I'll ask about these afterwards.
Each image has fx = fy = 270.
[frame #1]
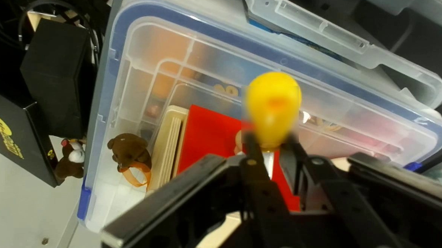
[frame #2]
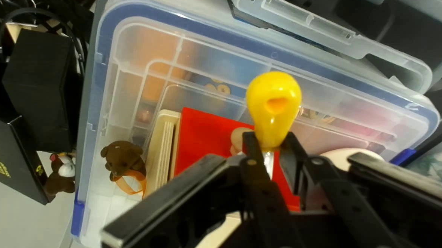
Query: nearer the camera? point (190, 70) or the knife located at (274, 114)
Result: knife located at (274, 114)
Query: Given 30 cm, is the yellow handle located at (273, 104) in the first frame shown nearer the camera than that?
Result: yes
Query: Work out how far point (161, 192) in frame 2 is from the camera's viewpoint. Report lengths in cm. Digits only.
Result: 10.2
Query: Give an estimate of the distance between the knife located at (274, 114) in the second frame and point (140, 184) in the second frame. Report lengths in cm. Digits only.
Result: 22.0
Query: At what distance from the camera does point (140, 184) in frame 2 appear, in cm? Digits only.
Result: 31.5
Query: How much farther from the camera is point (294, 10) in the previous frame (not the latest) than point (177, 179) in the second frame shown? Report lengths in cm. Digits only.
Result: 16.7
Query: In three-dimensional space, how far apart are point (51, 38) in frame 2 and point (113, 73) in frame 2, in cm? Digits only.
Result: 15.8
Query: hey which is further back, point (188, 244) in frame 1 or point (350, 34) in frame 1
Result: point (350, 34) in frame 1
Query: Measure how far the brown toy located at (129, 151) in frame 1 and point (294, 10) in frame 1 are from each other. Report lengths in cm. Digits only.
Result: 22.7
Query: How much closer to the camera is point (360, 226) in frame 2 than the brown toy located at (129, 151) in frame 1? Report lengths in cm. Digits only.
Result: 21.9
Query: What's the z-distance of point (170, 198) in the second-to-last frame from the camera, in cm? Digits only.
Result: 9.9
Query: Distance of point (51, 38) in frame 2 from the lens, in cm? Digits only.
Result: 34.3
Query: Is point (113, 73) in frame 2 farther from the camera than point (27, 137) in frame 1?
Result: no
